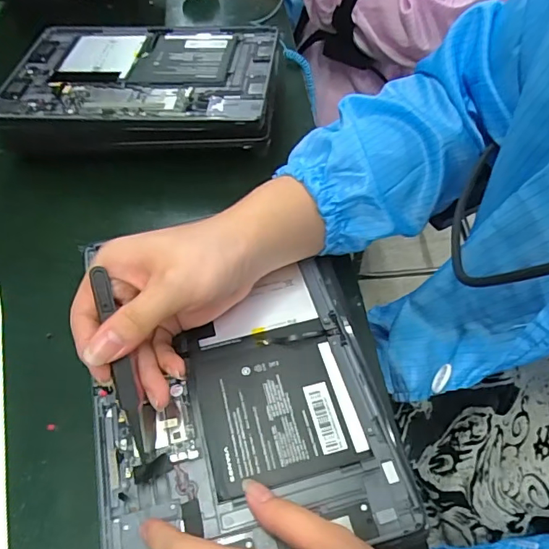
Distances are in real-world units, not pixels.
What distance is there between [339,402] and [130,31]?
46.4 cm

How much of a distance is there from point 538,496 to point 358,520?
0.294 feet

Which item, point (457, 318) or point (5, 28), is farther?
point (5, 28)

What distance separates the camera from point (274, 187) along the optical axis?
317 mm

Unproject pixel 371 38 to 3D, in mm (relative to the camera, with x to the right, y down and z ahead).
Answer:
(121, -295, 615)

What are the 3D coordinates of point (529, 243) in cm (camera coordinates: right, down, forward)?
(12.1, -1.5, 23.1)

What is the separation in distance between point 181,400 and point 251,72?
1.053ft

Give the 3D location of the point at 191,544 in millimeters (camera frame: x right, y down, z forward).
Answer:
(-37, 122, 209)

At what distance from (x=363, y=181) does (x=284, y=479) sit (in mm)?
190

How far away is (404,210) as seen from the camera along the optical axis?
1.179ft

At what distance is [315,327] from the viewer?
0.321 m

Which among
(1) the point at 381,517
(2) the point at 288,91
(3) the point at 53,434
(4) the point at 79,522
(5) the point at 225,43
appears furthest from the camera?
(2) the point at 288,91

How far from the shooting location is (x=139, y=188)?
0.453 metres

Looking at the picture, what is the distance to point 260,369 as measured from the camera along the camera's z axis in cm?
30.6

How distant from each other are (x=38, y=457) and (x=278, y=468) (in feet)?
0.527

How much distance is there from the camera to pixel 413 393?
33.4cm

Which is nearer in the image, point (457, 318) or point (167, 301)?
point (167, 301)

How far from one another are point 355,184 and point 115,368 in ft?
0.618

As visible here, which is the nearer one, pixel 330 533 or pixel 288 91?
pixel 330 533

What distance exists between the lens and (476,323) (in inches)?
11.36

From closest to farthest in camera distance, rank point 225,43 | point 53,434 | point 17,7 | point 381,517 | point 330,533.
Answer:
point 330,533 → point 381,517 → point 53,434 → point 225,43 → point 17,7

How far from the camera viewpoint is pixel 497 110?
31.5 cm

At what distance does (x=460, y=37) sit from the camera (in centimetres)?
34.1
